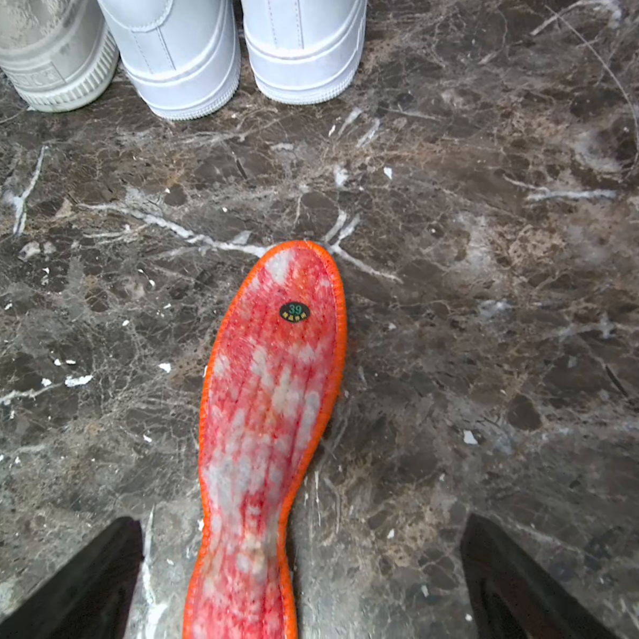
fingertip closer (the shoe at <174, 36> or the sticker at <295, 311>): sticker
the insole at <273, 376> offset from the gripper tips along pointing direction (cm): 10.0
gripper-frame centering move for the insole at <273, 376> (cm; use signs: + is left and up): [+1.5, -2.0]
